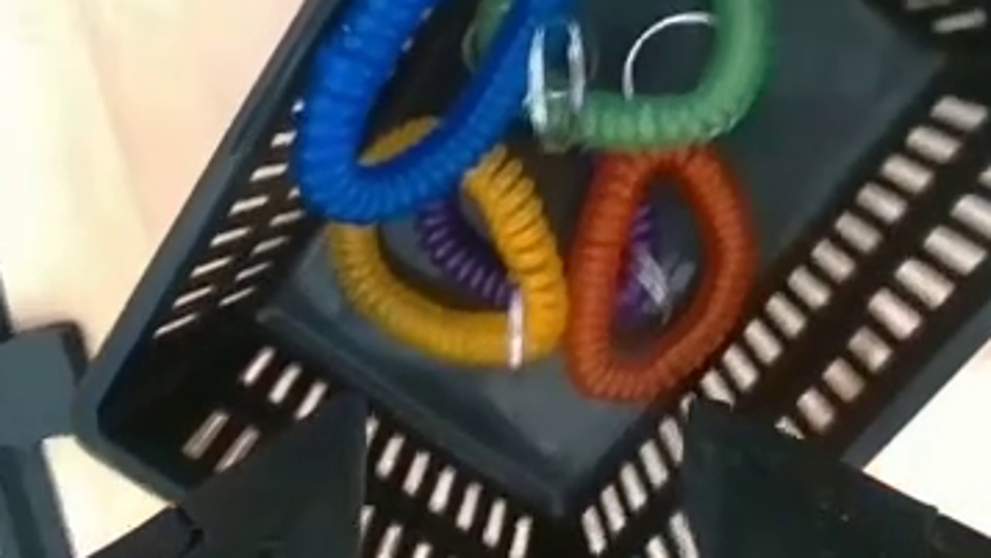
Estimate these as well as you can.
Q: What lateral correction lines the TCP up with the black basket near (964, 134)? (in cm) Leave out the unit. Positive means left.
A: -7.8
